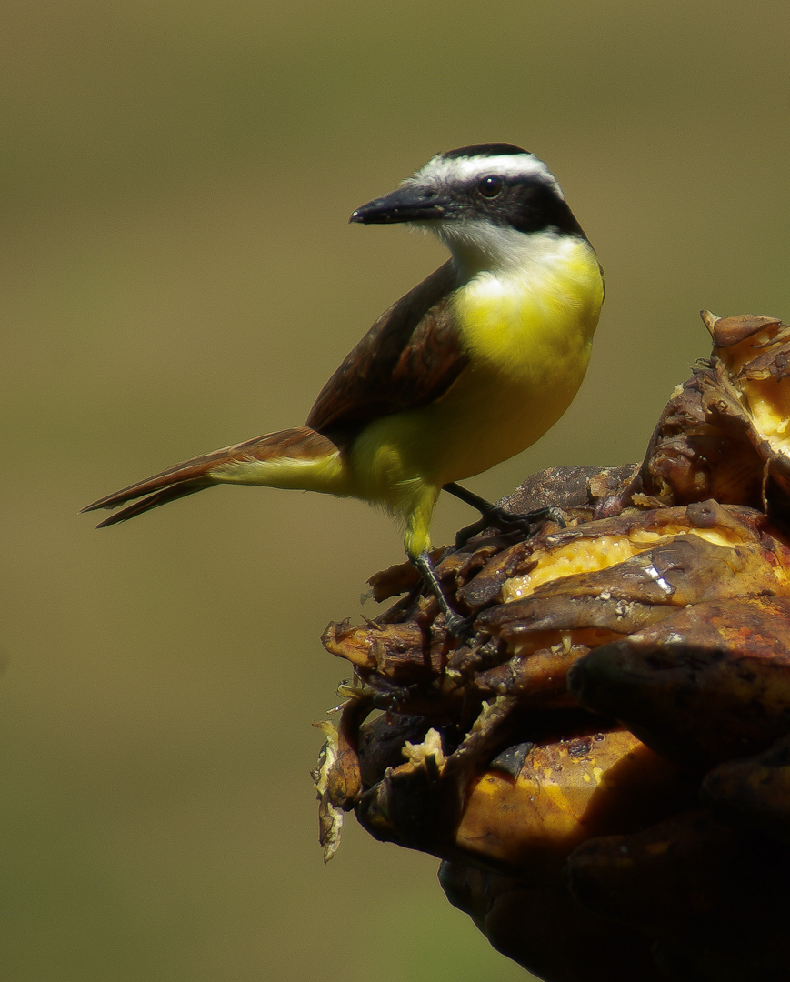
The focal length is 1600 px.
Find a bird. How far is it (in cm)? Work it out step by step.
Pixel: (436, 355)
Endpoints: (107, 525), (570, 210)
Size in the image = √((570 - 107)² + (525 - 210)²) = 560 px
Real size ≈ 15.8 cm
Depth = focal length · real size / size in the image = 1600 · 15.8 / 560 = 45.1 cm
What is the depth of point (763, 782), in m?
0.266
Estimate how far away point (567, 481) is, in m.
0.382
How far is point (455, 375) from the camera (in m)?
0.439
